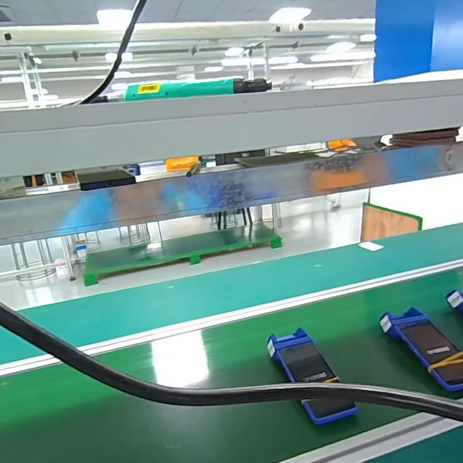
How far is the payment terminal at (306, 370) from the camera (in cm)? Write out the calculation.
Opposite edges: (284, 336), (339, 420)
Physical size across the view ≈ 19.0 cm
Apparent size = √((339 - 284)² + (420 - 336)²) = 100 px
Focal length ≈ 360 px
Depth = focal length · physical size / apparent size = 360 · 19.0 / 100 = 68.4 cm
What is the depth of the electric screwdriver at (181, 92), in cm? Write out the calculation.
Opposite edges: (98, 96), (272, 85)
Physical size across the view ≈ 23.8 cm
Apparent size = √((272 - 98)² + (96 - 85)²) = 174 px
Depth = focal length · physical size / apparent size = 360 · 23.8 / 174 = 49.2 cm
